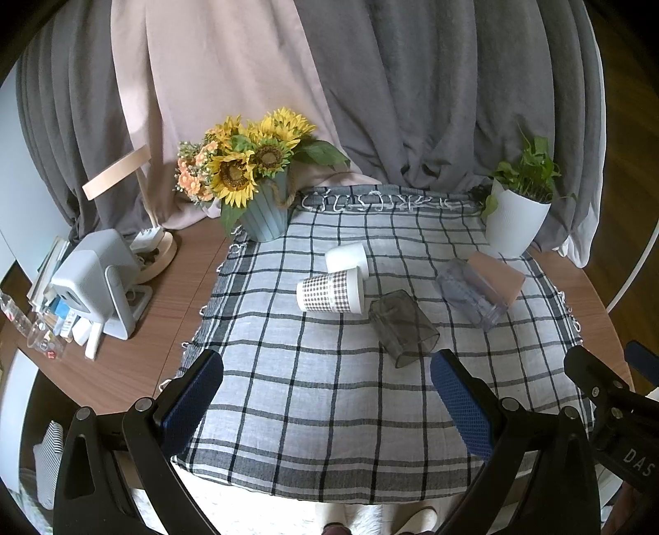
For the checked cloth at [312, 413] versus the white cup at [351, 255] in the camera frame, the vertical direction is down.
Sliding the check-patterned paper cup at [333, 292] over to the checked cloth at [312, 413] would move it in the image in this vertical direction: down.
